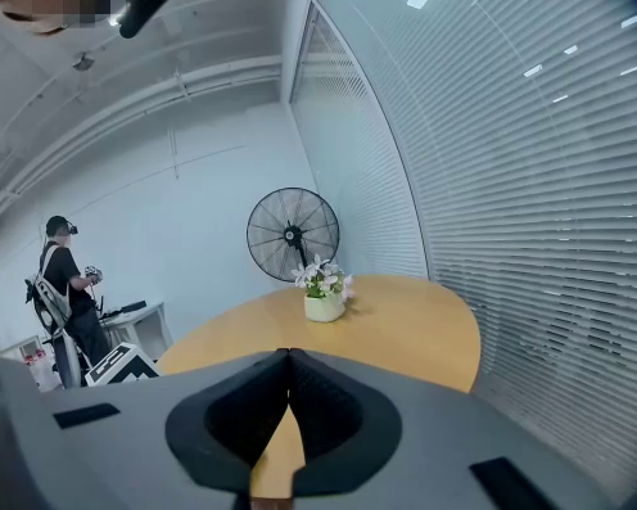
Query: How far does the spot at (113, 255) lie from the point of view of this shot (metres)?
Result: 1.45
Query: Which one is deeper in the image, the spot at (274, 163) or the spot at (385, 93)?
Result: spot at (274, 163)
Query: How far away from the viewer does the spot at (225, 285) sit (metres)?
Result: 1.83
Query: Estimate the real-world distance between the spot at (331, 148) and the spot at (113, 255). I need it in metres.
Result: 2.50
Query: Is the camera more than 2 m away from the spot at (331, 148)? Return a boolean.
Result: False
